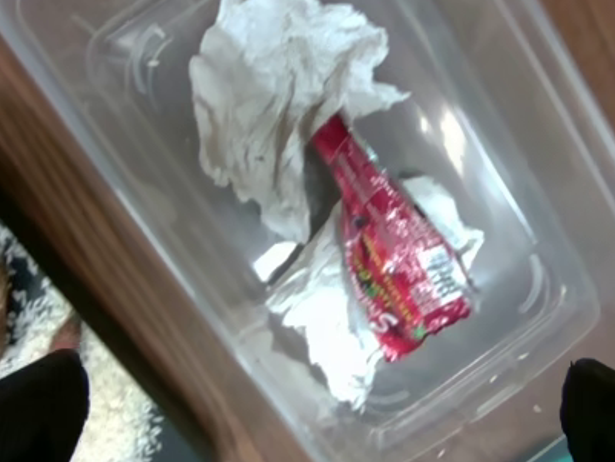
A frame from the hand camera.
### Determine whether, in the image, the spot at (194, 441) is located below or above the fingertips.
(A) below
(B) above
(A) below

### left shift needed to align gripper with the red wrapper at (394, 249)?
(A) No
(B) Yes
(A) No

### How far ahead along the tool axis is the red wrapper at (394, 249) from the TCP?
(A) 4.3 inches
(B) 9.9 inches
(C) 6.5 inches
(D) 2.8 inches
(C) 6.5 inches

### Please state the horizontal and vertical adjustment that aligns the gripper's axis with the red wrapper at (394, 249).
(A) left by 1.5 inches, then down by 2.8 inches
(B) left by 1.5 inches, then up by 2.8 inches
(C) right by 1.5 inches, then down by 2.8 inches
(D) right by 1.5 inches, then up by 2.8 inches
(C) right by 1.5 inches, then down by 2.8 inches

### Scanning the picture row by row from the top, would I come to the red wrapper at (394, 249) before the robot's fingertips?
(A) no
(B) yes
(B) yes

